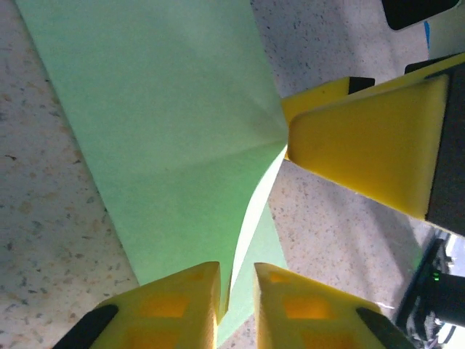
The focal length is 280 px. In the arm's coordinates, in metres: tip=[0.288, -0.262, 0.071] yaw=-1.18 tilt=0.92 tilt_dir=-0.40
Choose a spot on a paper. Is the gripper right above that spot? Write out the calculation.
Paper: pixel (163, 85)
Where the gripper would land: (153, 255)
Error right in the image ≈ 0.000 m
Error up in the image ≈ 0.086 m
Image right, in the arm's axes = (cos(yaw), sin(yaw)) = (cos(-1.18), sin(-1.18)) = (0.381, -0.925)
Image up, in the arm's axes = (-sin(yaw), cos(yaw)) = (0.925, 0.381)
Move = error right × image right + error up × image up = 0.000 × (0.381, -0.925) + 0.086 × (0.925, 0.381) = (0.080, 0.033) m
Target = tip + move = (0.288, -0.262) + (0.080, 0.033) = (0.368, -0.229) m
Distance to move = √(0.080² + 0.033²) = 0.087 m
Lined up (within 0.02 m)? 0.087 ≥ 0.02, so no
